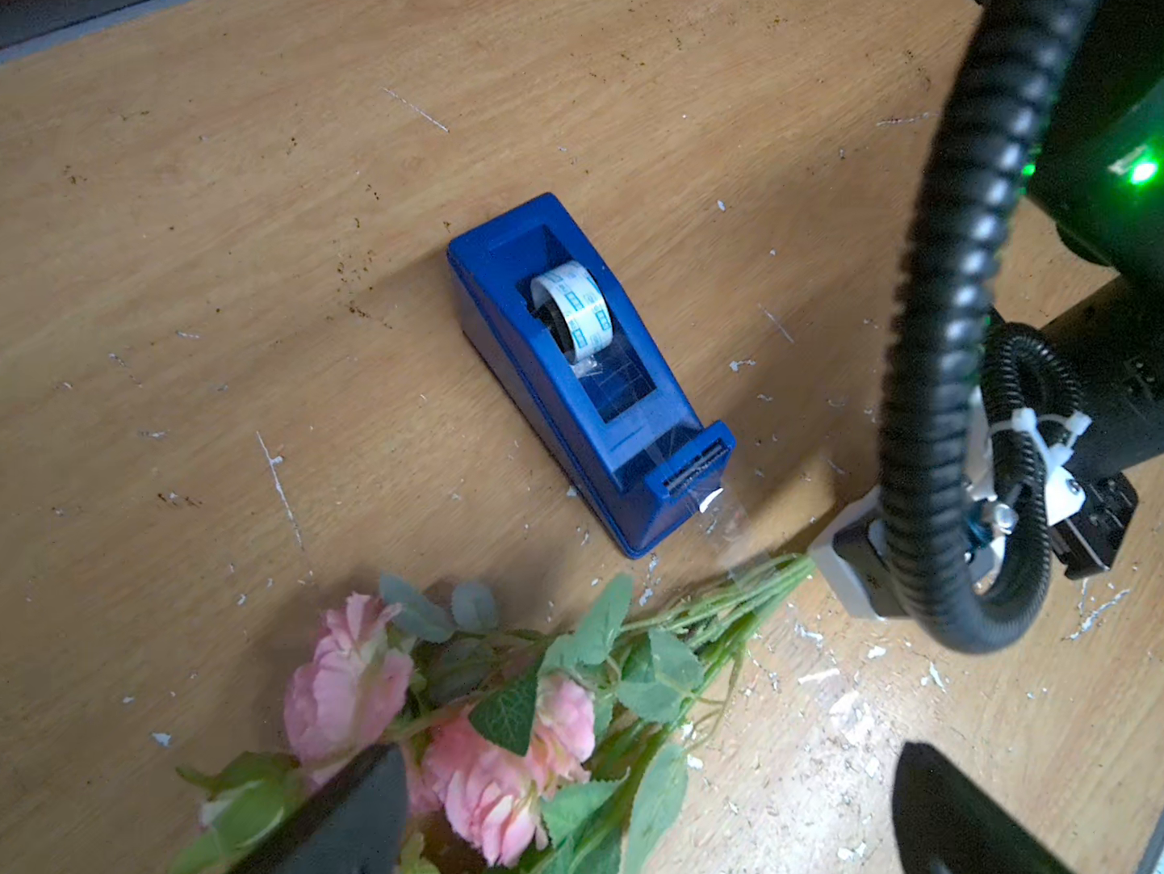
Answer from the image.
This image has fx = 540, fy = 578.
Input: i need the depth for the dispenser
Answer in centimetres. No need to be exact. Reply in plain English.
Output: In this image, the depth of the dispenser is roughly 24 centimetres.
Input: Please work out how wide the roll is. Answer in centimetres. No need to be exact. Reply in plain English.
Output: To grasp the roll, the gripper must open about 3 centimetres.
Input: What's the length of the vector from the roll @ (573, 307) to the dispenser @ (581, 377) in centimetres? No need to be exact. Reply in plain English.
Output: The vector from the roll to the dispenser has a length of 3 centimetres.
